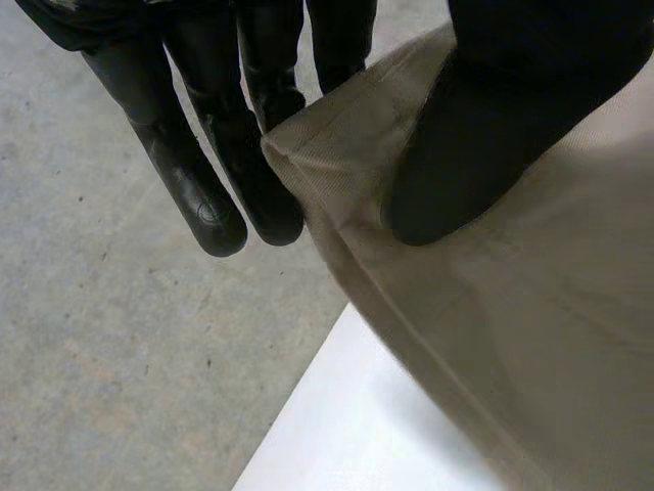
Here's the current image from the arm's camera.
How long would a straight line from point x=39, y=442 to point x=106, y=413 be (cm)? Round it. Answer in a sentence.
The vector from point x=39, y=442 to point x=106, y=413 has a length of 7 centimetres.
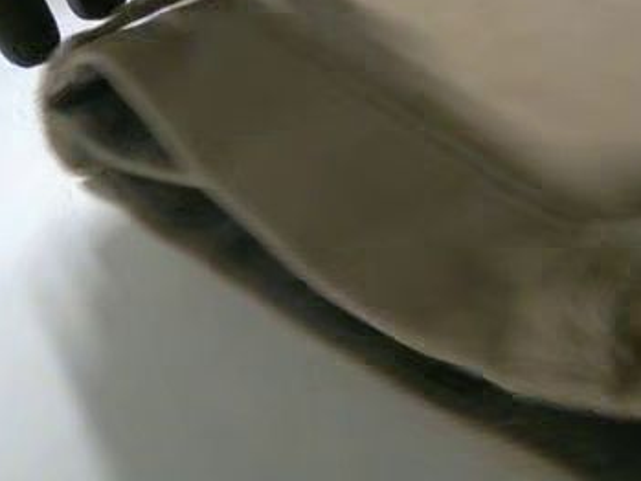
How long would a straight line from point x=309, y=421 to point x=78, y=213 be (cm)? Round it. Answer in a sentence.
The vector from point x=309, y=421 to point x=78, y=213 has a length of 13 centimetres.
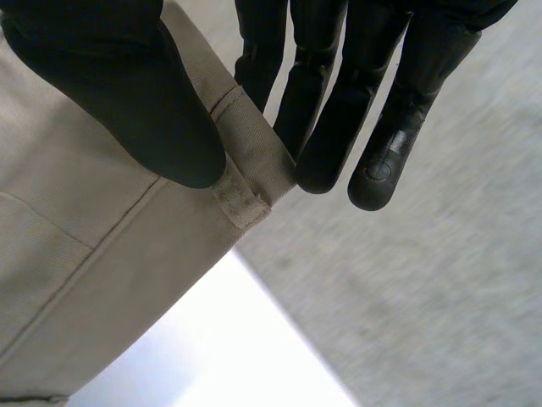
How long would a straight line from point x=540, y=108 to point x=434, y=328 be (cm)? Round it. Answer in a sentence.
The vector from point x=540, y=108 to point x=434, y=328 has a length of 41 centimetres.
